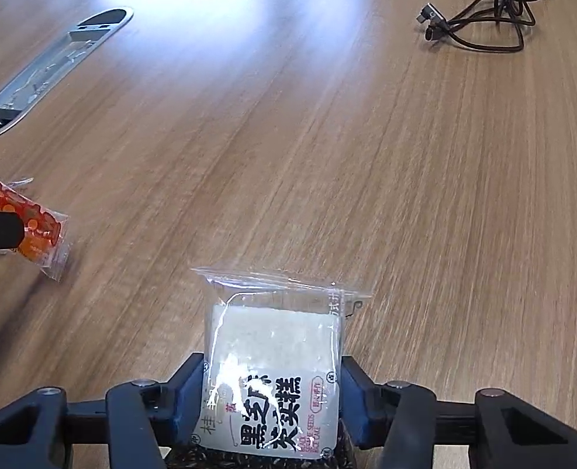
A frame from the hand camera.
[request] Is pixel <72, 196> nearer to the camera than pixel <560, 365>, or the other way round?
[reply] pixel <560, 365>
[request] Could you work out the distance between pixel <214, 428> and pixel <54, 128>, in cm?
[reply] about 32 centimeters
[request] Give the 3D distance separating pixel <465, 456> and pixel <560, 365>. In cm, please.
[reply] about 7 centimeters
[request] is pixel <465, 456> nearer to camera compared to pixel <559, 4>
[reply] yes
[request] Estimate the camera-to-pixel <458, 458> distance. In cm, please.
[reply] about 16 centimeters
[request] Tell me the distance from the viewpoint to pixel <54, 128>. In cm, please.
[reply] about 33 centimeters
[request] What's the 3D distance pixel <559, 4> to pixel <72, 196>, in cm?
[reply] about 58 centimeters
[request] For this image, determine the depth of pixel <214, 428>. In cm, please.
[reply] about 12 centimeters
